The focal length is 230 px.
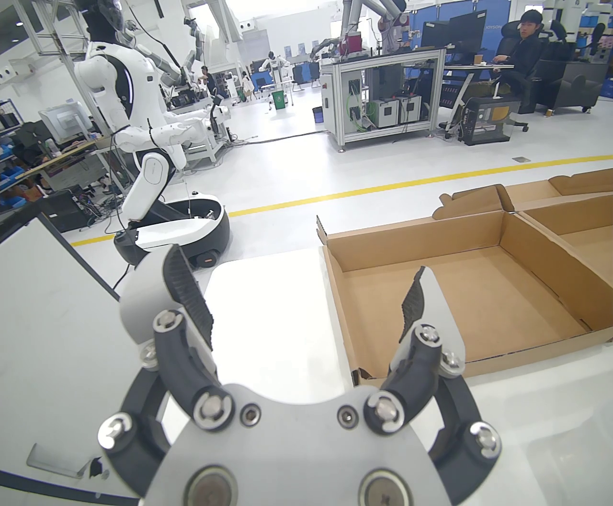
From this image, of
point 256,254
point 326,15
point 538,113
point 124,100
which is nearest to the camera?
point 124,100

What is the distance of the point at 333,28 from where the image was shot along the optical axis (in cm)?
443.0

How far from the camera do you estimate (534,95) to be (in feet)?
7.799

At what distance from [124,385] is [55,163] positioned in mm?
3559

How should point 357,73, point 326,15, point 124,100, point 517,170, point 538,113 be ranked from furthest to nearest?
point 326,15
point 538,113
point 357,73
point 517,170
point 124,100

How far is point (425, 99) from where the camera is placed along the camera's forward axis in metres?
2.700

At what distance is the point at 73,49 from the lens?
2.758 meters

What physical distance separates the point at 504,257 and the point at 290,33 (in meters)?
6.552

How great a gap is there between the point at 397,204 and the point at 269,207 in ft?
3.535

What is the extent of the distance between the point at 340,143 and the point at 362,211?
55.71 inches

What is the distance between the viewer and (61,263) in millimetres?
416

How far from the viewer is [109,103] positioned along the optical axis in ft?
3.089

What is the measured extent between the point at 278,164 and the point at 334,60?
50.10 inches

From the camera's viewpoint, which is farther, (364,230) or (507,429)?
(364,230)

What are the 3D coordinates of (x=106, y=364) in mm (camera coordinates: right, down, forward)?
(-411, 236, 469)

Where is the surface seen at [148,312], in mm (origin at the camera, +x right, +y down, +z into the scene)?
(-56, 21, 84)

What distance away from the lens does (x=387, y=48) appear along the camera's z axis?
2593mm

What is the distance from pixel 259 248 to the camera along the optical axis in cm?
166.5

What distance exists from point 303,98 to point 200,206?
5.079m

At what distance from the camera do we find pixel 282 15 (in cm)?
457.1

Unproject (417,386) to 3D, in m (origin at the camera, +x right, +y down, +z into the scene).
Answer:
(0.035, 0.038, 0.065)

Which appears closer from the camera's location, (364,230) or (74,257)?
(364,230)
